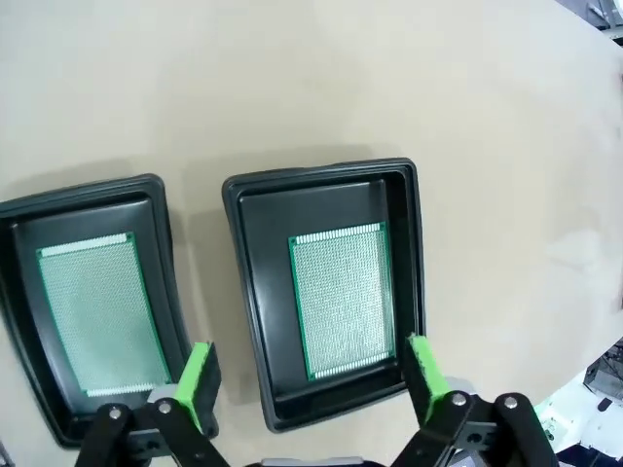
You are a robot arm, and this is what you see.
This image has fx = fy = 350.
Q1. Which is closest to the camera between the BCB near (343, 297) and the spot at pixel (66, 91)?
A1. The spot at pixel (66, 91).

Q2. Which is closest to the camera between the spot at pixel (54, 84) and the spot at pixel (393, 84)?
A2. The spot at pixel (54, 84).

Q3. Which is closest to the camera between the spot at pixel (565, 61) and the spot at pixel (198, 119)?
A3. The spot at pixel (198, 119).

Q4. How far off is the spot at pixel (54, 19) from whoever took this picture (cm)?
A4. Roughly 17.0 centimeters.

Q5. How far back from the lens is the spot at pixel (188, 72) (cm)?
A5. Roughly 21.2 centimeters.

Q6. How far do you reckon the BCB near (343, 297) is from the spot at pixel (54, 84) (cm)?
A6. Roughly 27.1 centimeters.

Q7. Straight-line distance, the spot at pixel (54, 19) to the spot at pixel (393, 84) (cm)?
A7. Roughly 27.4 centimeters.

